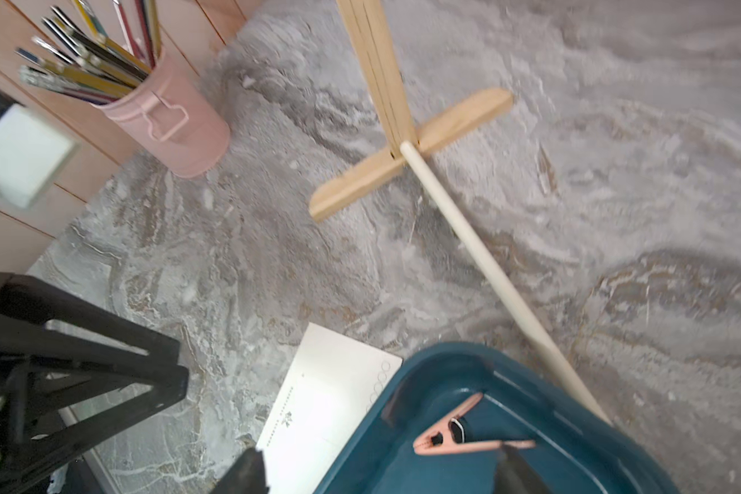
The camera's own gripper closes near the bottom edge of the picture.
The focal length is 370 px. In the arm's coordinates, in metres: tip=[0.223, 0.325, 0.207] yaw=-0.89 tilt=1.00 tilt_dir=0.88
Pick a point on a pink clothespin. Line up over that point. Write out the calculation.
Pink clothespin: pixel (442, 440)
Going straight down, the gripper lands at: (466, 474)
Offset right in the image ≈ -0.014 m
Offset up in the image ≈ 0.019 m
Image right, in the arm's axes = (cos(yaw), sin(yaw)) = (cos(-0.89), sin(-0.89)) = (0.629, -0.777)
Image up, in the arm's axes = (-sin(yaw), cos(yaw)) = (0.777, 0.629)
Move = offset right × image right + offset up × image up = -0.014 × (0.629, -0.777) + 0.019 × (0.777, 0.629) = (0.006, 0.023) m
New position = tip + move = (0.223, 0.325) + (0.006, 0.023) = (0.229, 0.348) m
Distance to move = √(0.006² + 0.023²) = 0.024 m
Lined up before the move (within 0.02 m)? 0.024 ≥ 0.02, so no
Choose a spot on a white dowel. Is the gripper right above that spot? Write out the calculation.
White dowel: pixel (505, 289)
Going straight down, the gripper lands at: (466, 474)
Offset right in the image ≈ 0.042 m
Offset up in the image ≈ 0.113 m
Image right, in the arm's axes = (cos(yaw), sin(yaw)) = (cos(-0.89), sin(-0.89)) = (0.629, -0.777)
Image up, in the arm's axes = (-sin(yaw), cos(yaw)) = (0.777, 0.629)
Move = offset right × image right + offset up × image up = 0.042 × (0.629, -0.777) + 0.113 × (0.777, 0.629) = (0.114, 0.038) m
New position = tip + move = (0.223, 0.325) + (0.114, 0.038) = (0.337, 0.363) m
Distance to move = √(0.114² + 0.038²) = 0.120 m
Lined up (within 0.02 m)? 0.120 ≥ 0.02, so no
